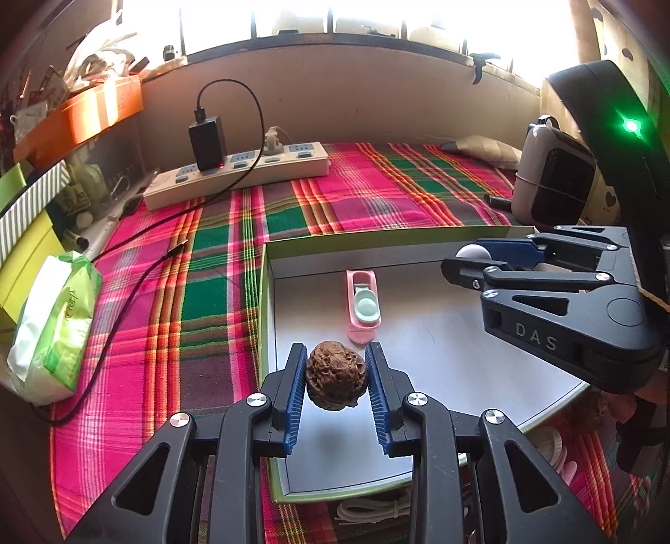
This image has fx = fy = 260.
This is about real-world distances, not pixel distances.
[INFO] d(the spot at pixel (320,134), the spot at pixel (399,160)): 16.8 cm
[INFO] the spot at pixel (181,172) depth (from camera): 28.6 cm
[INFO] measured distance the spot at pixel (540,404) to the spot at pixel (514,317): 10.1 cm
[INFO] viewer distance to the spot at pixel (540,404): 11.5 cm
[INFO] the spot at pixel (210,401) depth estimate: 12.5 cm
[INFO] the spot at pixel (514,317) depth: 7.9 cm
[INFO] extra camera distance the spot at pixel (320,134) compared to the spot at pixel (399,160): 6.5 cm
